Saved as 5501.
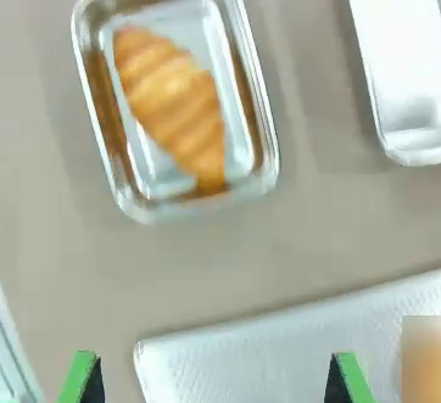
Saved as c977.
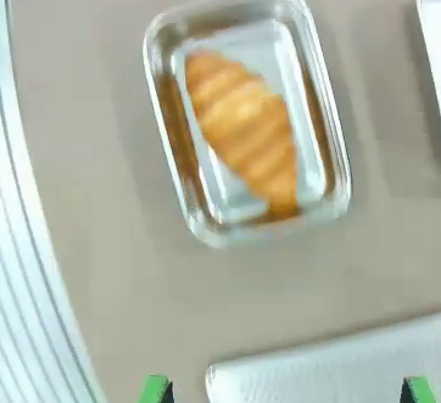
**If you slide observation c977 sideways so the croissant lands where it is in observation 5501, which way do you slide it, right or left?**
left

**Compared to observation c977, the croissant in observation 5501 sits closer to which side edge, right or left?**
left

